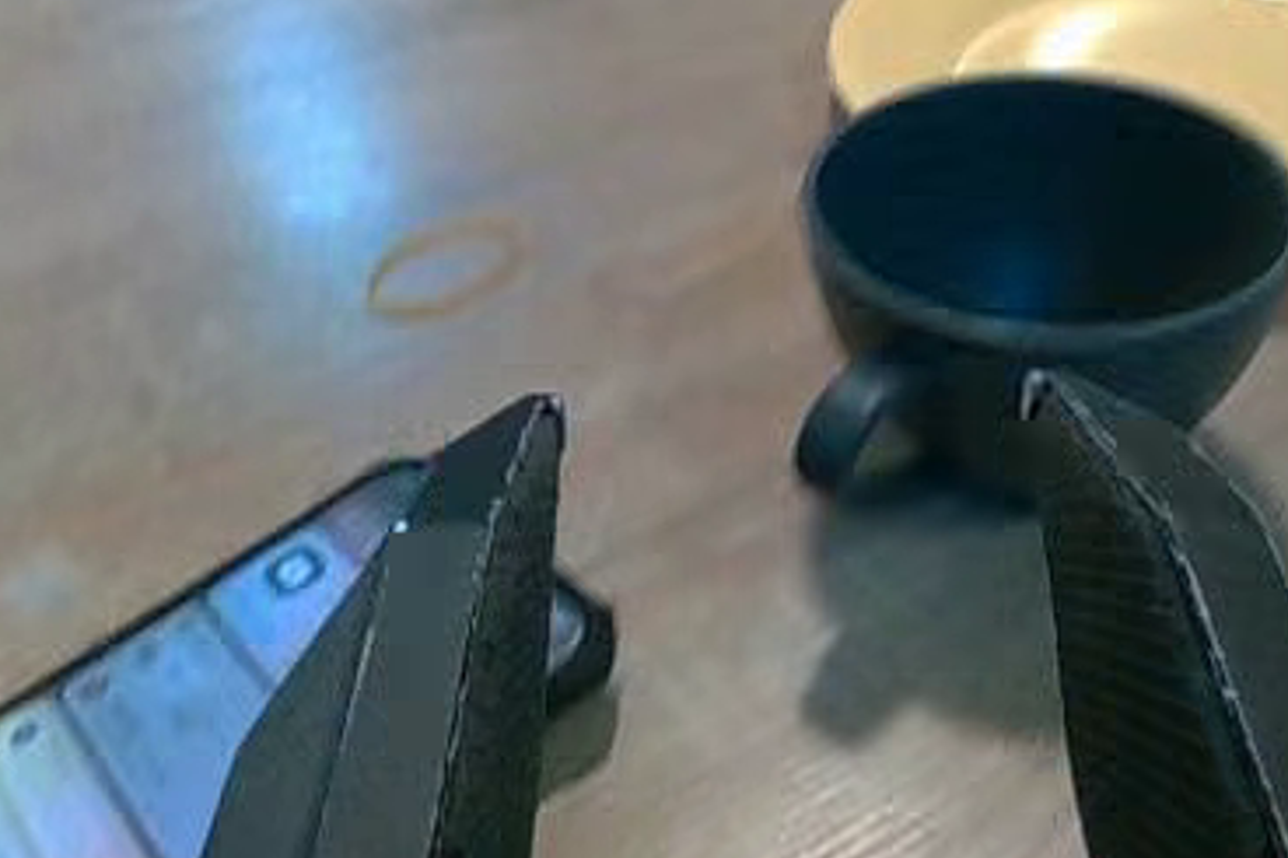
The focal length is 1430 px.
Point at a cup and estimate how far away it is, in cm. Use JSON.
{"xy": [1013, 232], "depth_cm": 32.2}
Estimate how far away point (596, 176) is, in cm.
42.6
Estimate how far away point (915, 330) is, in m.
0.25
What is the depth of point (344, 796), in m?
0.07
